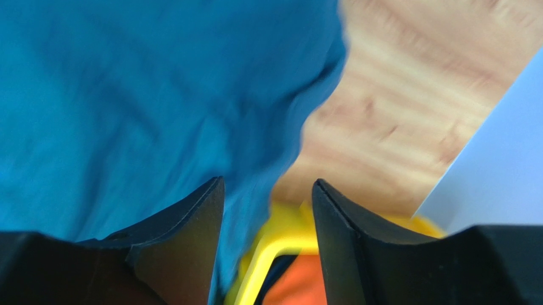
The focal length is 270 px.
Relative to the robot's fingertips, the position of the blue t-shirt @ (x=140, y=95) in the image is higher.
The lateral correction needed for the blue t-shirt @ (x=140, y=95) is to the left.
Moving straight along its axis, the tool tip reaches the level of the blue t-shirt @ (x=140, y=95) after 0.063 meters.
